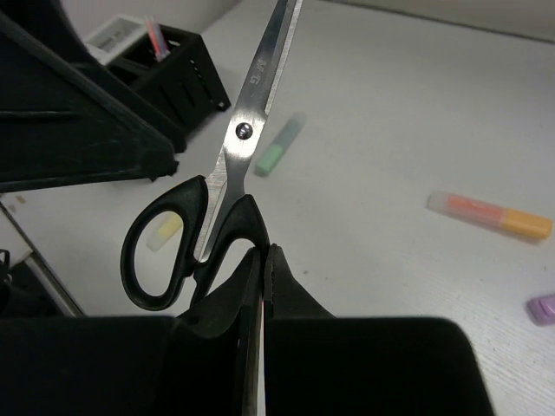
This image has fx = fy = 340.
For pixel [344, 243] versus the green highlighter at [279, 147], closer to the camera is pixel [344, 243].
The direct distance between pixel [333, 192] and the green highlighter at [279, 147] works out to 107 mm.
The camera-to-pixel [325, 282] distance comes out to 381 mm.
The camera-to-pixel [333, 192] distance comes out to 442 mm.
